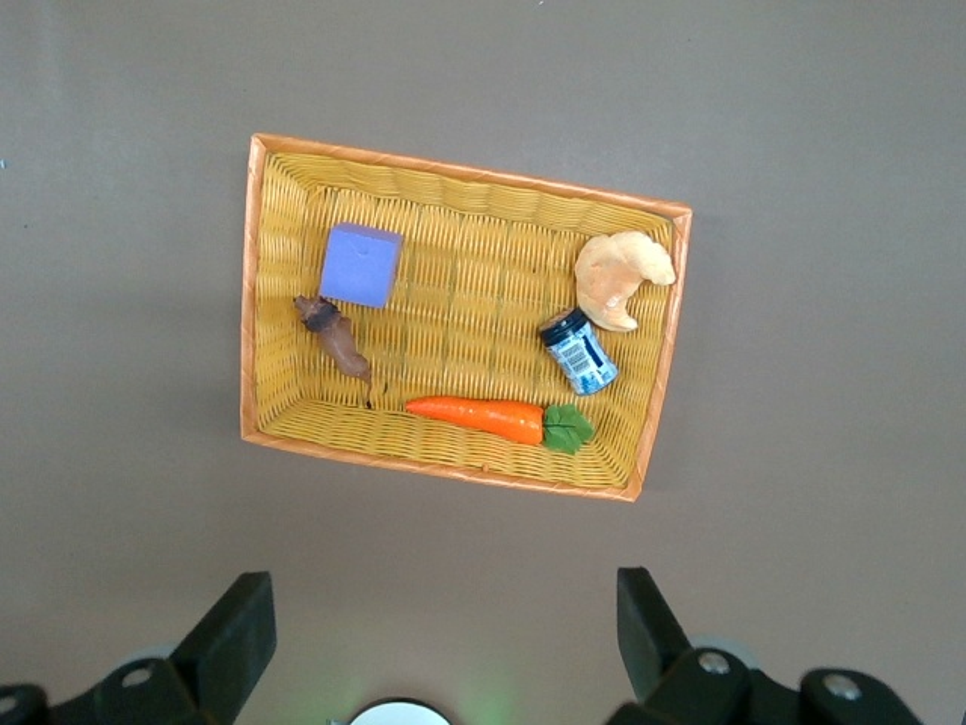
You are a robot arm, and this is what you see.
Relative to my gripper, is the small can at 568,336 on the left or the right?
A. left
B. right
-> B. right
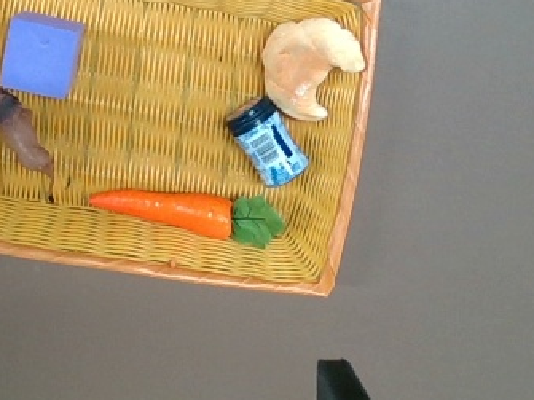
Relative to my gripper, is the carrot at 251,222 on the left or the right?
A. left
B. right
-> B. right
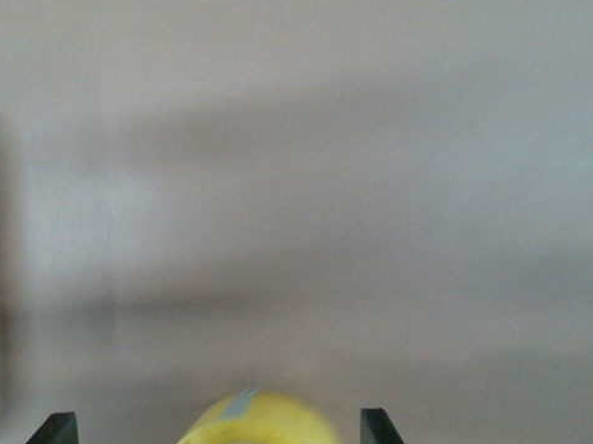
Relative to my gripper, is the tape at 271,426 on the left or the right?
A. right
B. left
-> A. right
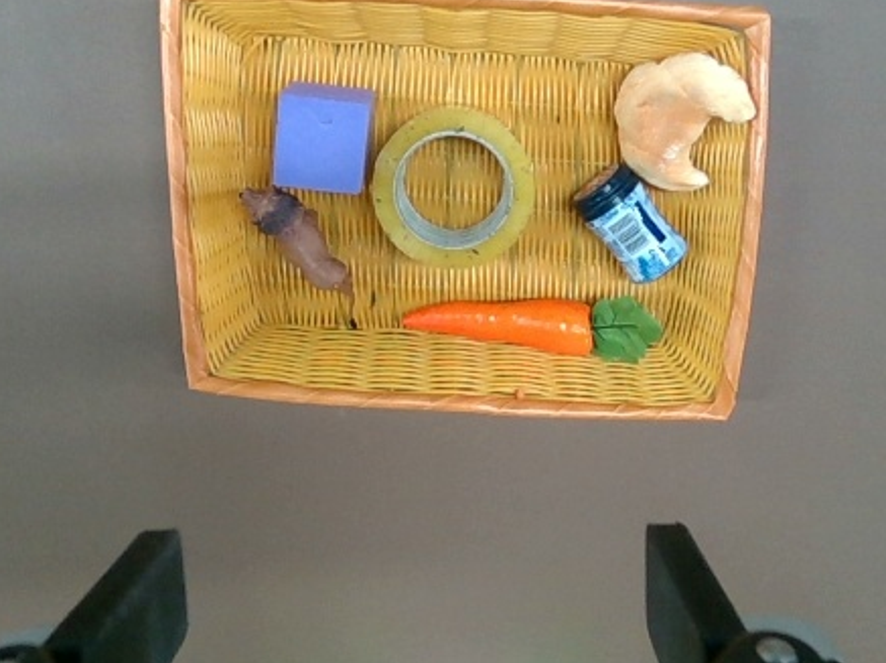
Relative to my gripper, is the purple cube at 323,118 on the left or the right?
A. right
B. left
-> B. left
